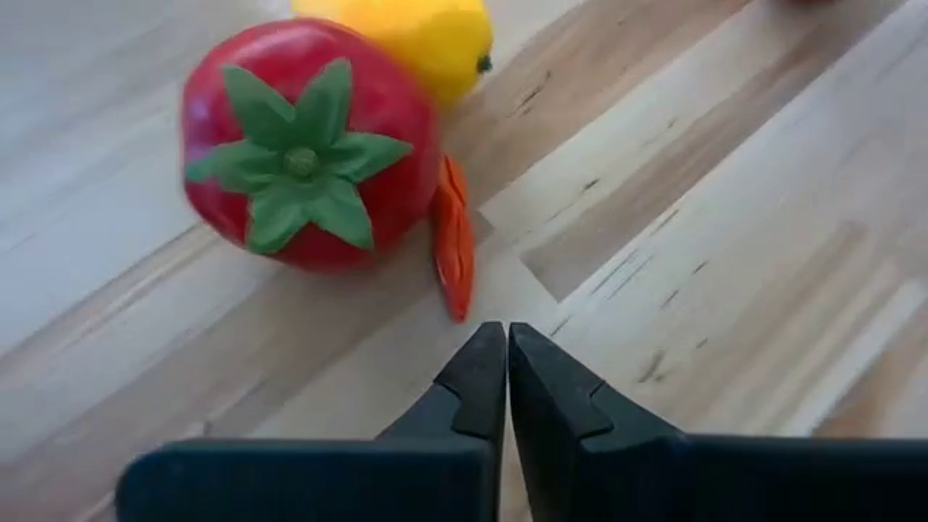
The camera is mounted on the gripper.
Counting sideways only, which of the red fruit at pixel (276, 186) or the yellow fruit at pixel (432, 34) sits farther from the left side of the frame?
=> The yellow fruit
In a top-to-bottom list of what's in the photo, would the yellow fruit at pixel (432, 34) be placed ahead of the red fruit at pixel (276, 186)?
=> Yes
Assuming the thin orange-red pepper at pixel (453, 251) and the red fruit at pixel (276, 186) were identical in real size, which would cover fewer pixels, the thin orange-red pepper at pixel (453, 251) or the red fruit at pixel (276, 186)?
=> The thin orange-red pepper
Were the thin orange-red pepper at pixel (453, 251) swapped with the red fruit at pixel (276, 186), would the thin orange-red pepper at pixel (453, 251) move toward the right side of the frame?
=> No
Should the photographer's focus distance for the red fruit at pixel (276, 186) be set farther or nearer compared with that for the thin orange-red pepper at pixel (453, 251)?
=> Nearer
